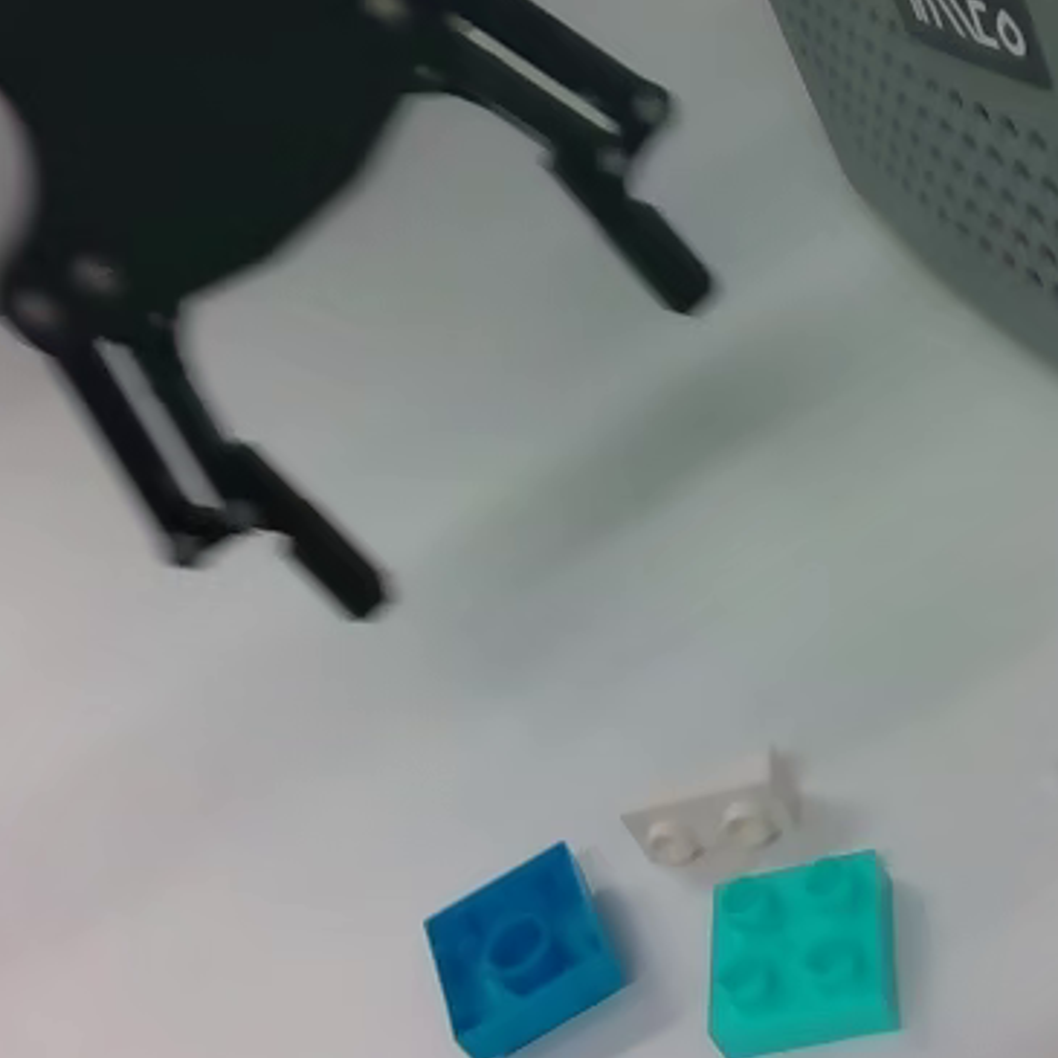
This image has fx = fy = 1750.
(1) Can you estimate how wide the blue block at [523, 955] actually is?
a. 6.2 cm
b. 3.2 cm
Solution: b
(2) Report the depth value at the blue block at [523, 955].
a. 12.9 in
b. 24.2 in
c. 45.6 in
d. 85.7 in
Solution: a
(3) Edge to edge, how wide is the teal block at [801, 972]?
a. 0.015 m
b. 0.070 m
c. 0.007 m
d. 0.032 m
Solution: d
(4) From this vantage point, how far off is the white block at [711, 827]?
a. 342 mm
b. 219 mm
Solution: a
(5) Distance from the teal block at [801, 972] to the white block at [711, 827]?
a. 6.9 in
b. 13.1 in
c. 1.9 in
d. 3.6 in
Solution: c
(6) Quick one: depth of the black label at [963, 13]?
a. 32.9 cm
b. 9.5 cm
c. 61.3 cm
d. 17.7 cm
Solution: a
